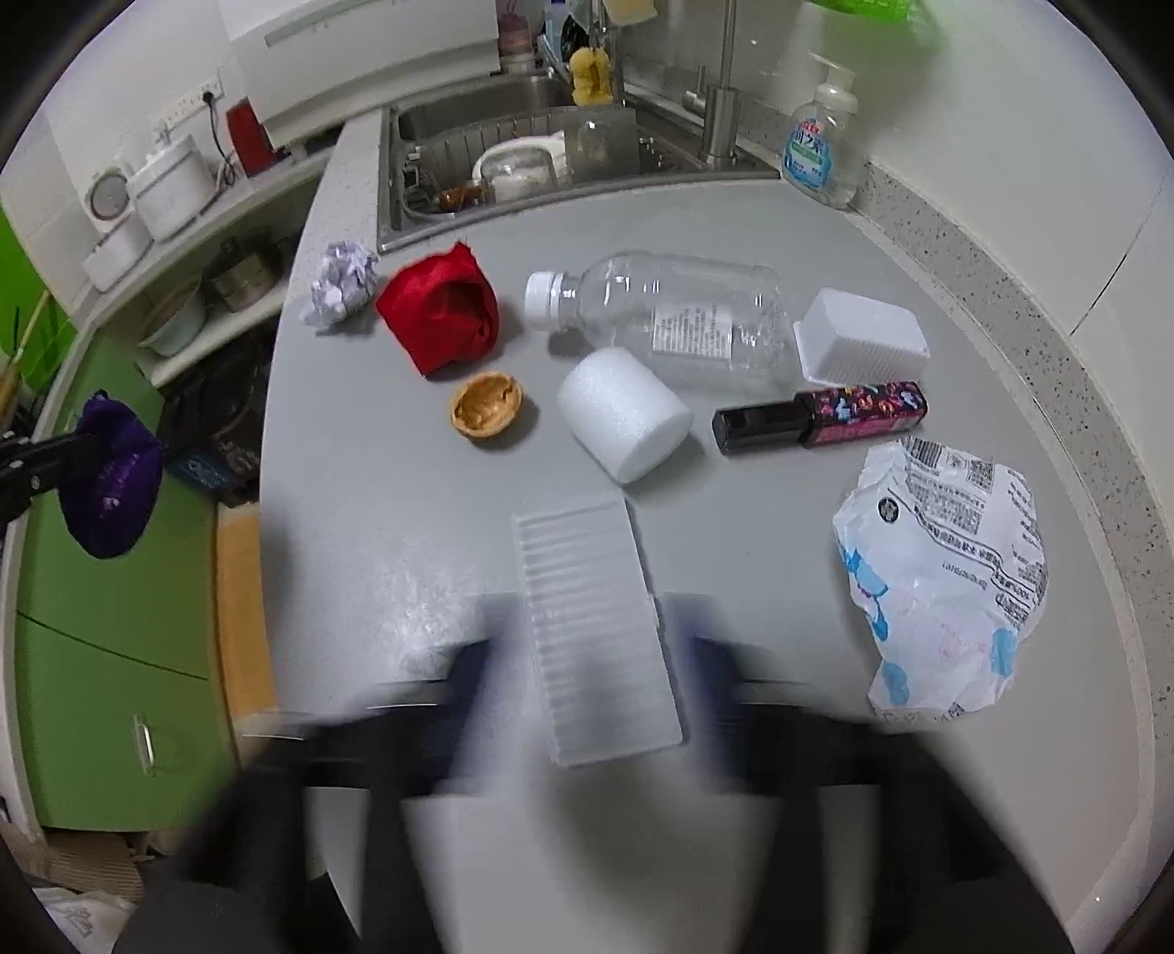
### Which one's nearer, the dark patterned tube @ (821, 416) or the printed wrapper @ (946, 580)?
the printed wrapper

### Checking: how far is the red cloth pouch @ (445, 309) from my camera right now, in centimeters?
20.6 centimeters

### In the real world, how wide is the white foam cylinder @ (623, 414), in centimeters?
5.5 centimeters

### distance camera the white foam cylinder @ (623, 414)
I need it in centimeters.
17.2 centimeters

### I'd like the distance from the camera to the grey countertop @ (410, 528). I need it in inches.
7.8 inches

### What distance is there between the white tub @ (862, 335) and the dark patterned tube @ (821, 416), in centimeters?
5.9 centimeters

